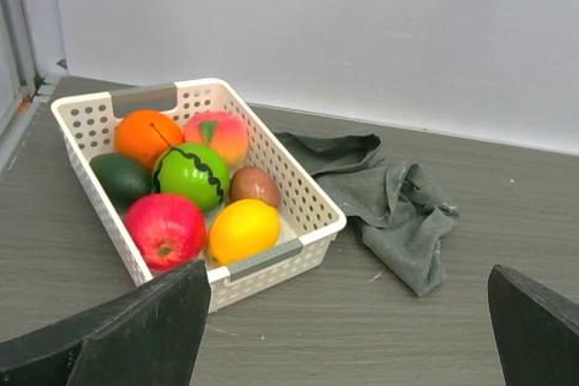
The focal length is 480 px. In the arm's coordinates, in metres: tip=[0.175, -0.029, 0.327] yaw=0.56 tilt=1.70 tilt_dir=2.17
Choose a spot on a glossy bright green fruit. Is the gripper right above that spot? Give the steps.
Glossy bright green fruit: at (191, 170)
Spot straight below the gripper: below the picture
Error right in the picture ≈ -0.116 m
Error up in the picture ≈ 0.303 m
Picture right, in the arm's axes = (cos(yaw), sin(yaw)) = (cos(0.56), sin(0.56)) = (0.847, 0.531)
Picture up, in the arm's axes = (-sin(yaw), cos(yaw)) = (-0.531, 0.847)
Move = error right × picture right + error up × picture up = -0.116 × (0.847, 0.531) + 0.303 × (-0.531, 0.847) = (-0.259, 0.195) m
Target = tip + move = (0.175, -0.029) + (-0.259, 0.195) = (-0.084, 0.166) m
Length of the move = √((-0.259)² + 0.195²) = 0.324 m
Lined up (within 0.02 m)? 0.324 ≥ 0.02, so no
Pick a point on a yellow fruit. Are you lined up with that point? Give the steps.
Yellow fruit: at (245, 228)
Spot straight below the gripper: below the picture
Error right in the picture ≈ -0.048 m
Error up in the picture ≈ 0.253 m
Picture right, in the arm's axes = (cos(yaw), sin(yaw)) = (cos(0.56), sin(0.56)) = (0.847, 0.531)
Picture up, in the arm's axes = (-sin(yaw), cos(yaw)) = (-0.531, 0.847)
Move = error right × picture right + error up × picture up = -0.048 × (0.847, 0.531) + 0.253 × (-0.531, 0.847) = (-0.175, 0.189) m
Target = tip + move = (0.175, -0.029) + (-0.175, 0.189) = (0.000, 0.160) m
Length of the move = √((-0.175)² + 0.189²) = 0.258 m
Lined up (within 0.02 m)? 0.258 ≥ 0.02, so no
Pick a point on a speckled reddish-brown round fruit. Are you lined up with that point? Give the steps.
Speckled reddish-brown round fruit: at (253, 182)
Spot straight below the gripper: below the picture
Error right in the picture ≈ -0.053 m
Error up in the picture ≈ 0.332 m
Picture right, in the arm's axes = (cos(yaw), sin(yaw)) = (cos(0.56), sin(0.56)) = (0.847, 0.531)
Picture up, in the arm's axes = (-sin(yaw), cos(yaw)) = (-0.531, 0.847)
Move = error right × picture right + error up × picture up = -0.053 × (0.847, 0.531) + 0.332 × (-0.531, 0.847) = (-0.221, 0.253) m
Target = tip + move = (0.175, -0.029) + (-0.221, 0.253) = (-0.046, 0.224) m
Length of the move = √((-0.221)² + 0.253²) = 0.336 m
Lined up (within 0.02 m)? 0.336 ≥ 0.02, so no
